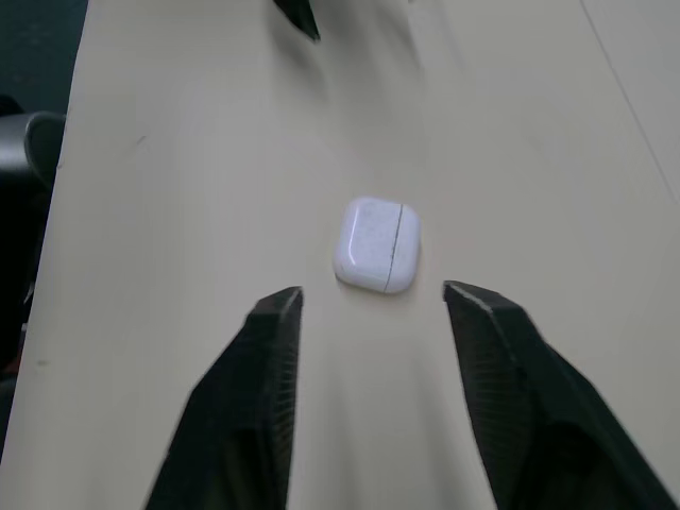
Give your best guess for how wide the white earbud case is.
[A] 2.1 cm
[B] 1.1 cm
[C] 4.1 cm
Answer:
C
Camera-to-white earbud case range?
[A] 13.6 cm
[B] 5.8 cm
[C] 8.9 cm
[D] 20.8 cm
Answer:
D
